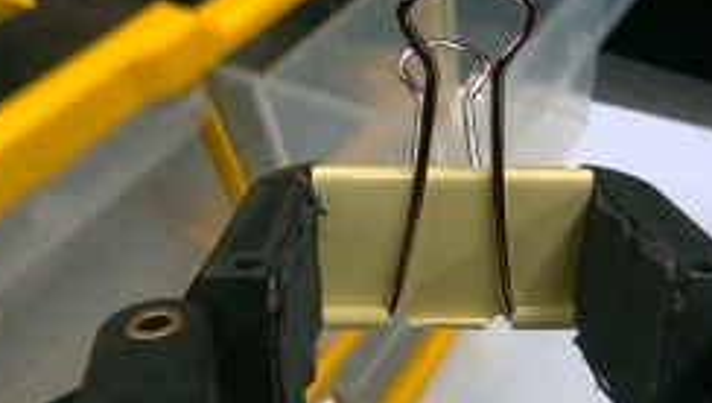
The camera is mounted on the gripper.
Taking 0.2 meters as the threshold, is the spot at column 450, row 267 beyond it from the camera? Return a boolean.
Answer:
false
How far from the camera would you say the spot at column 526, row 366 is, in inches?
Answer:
16.8
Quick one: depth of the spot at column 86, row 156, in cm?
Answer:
17.3
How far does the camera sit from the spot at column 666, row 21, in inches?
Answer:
53.6
